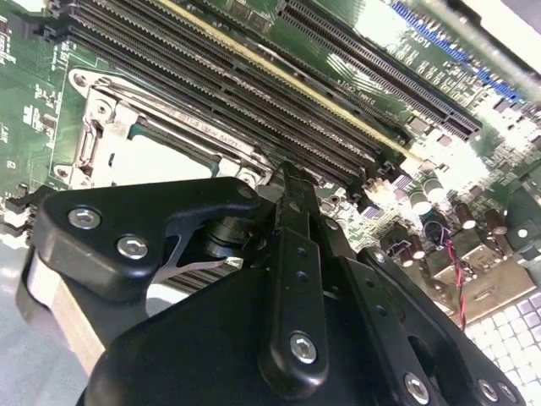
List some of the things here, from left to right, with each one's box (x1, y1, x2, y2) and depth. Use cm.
green computer motherboard: [0, 0, 541, 248]; 15.1 cm
red and black wire: [445, 239, 467, 331]; 15.4 cm

